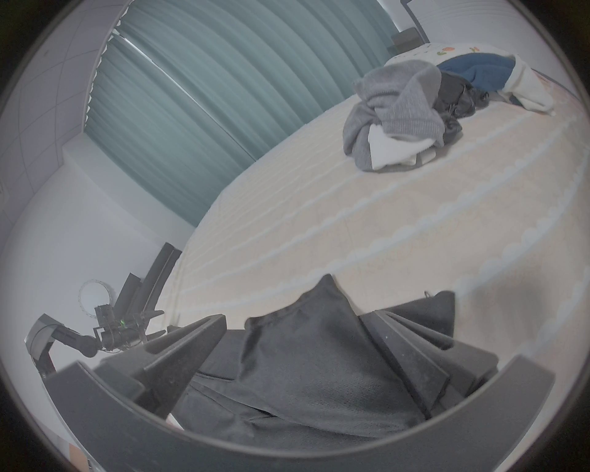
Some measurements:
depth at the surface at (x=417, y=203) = 6.2 in
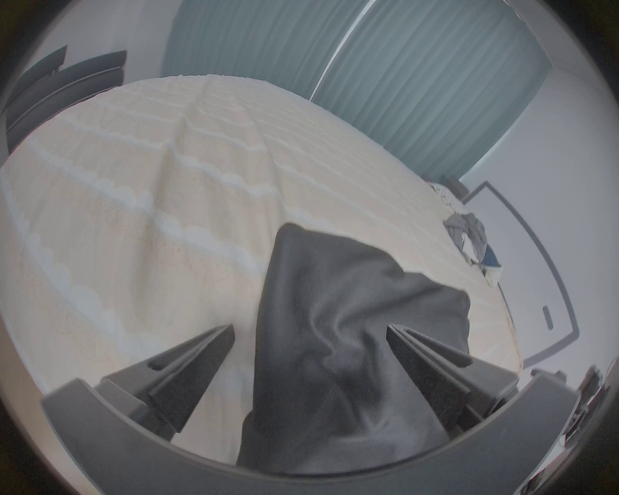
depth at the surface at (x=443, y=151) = 48.5 in
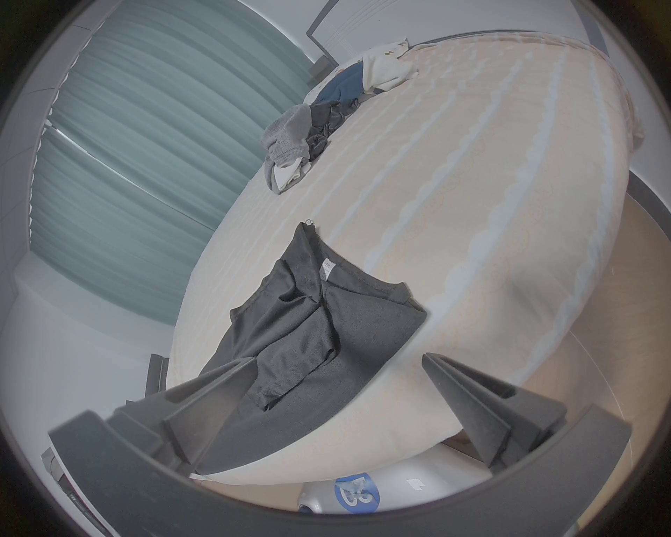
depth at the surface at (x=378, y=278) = 6.2 in
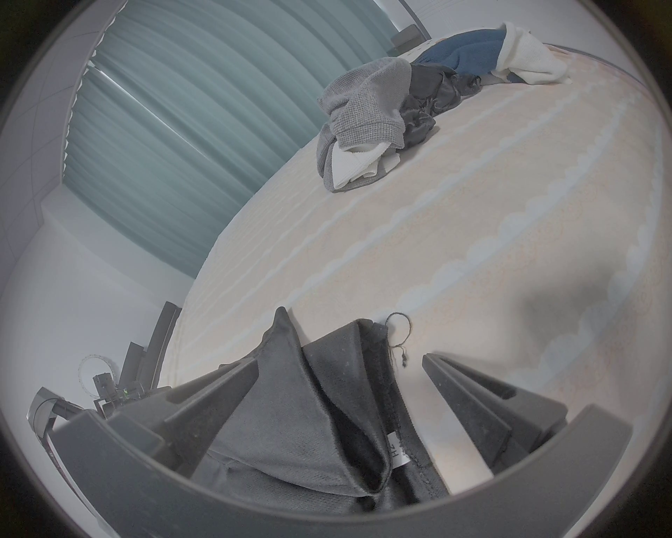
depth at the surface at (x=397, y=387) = 3.6 in
